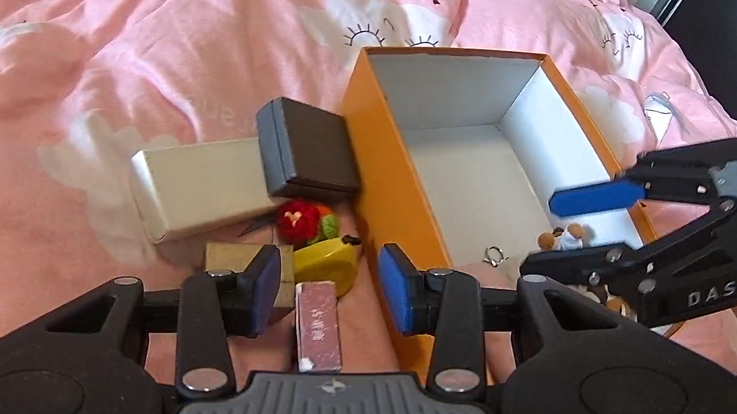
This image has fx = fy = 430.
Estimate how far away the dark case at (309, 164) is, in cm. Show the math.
Physical size: about 8.2 cm
Endpoints: (297, 101), (316, 201)
Size in pixels = sqrt((316 - 297)^2 + (201 - 101)^2) = 102 px
Distance = focal length * physical size / size in pixels = 430 * 8.2 / 102 = 34.6 cm
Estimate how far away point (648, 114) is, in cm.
47.0
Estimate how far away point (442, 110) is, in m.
0.435
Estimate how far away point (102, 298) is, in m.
0.079
